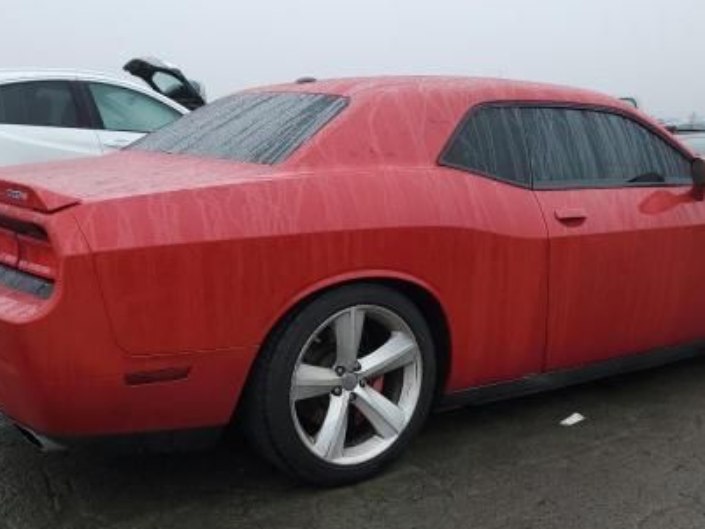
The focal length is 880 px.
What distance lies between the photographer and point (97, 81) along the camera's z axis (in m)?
7.45

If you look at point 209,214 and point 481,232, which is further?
point 481,232

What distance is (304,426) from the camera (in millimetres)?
3060

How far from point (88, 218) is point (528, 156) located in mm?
1797

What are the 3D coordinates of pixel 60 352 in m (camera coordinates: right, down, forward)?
(-0.82, 0.25, 2.48)

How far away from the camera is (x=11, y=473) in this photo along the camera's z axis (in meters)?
3.16

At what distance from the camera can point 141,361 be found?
2.58 metres

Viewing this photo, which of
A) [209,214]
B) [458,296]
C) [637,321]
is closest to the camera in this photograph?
[209,214]

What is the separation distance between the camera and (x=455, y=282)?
3.15 meters

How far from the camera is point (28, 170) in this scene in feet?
10.5

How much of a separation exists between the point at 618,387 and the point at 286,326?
2.05 metres

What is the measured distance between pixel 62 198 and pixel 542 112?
202cm

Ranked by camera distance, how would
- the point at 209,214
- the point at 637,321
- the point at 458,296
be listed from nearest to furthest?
1. the point at 209,214
2. the point at 458,296
3. the point at 637,321

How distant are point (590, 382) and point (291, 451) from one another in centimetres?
194

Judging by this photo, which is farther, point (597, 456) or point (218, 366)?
point (597, 456)

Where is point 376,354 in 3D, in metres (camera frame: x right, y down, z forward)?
(0.08, 0.32, 3.05)

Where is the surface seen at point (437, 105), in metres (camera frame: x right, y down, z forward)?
(0.33, -0.61, 3.40)

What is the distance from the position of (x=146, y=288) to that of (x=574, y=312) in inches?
70.2

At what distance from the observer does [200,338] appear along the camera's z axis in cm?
265

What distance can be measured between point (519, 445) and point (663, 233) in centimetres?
114

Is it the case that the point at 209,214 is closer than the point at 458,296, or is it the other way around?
the point at 209,214

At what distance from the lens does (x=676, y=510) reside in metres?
2.91

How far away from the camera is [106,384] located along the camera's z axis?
2538mm
